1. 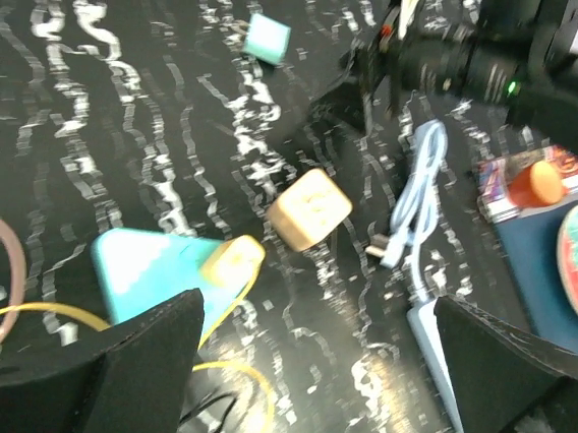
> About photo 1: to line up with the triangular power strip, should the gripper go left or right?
left
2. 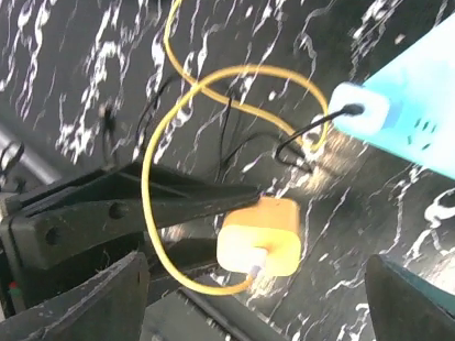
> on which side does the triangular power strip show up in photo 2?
right
